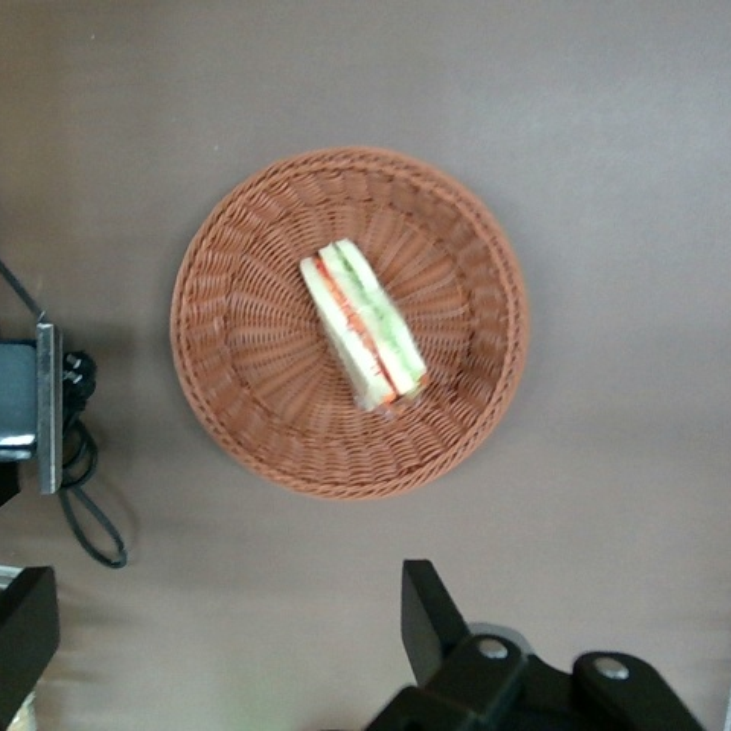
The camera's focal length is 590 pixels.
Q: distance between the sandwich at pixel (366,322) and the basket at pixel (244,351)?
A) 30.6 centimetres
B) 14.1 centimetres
B
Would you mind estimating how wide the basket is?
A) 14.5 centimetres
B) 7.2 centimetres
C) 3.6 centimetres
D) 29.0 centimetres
D
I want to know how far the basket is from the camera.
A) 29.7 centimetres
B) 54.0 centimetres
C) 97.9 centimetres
B
